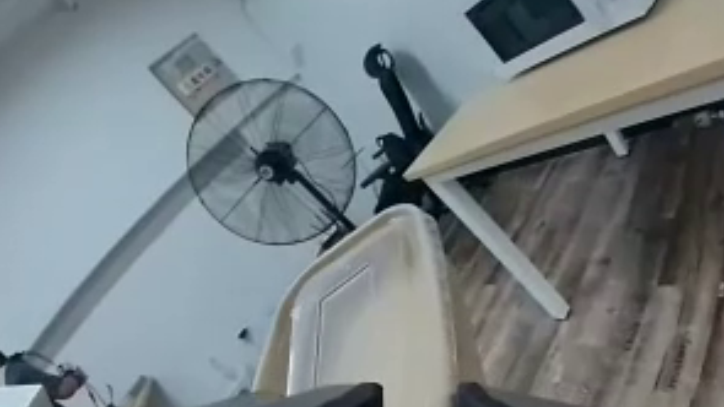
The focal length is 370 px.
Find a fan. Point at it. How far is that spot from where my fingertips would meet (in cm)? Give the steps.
Where the fingertips would meet: pixel (390, 381), depth ≈ 10.7 cm
Fan: pixel (273, 165), depth ≈ 175.4 cm
Forward = object depth - fingertip depth = 175.4 - 10.7 = 164.7 cm
Right of the fingertips ≈ -67.3 cm
Down from the fingertips ≈ -24.8 cm
Straight-line distance = √(forward² + right² + down²) = √(164.7² + (-67.3)² + (-24.8)²) = 179.6 cm
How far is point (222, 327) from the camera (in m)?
2.70
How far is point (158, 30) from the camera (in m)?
2.60
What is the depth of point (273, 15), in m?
2.84
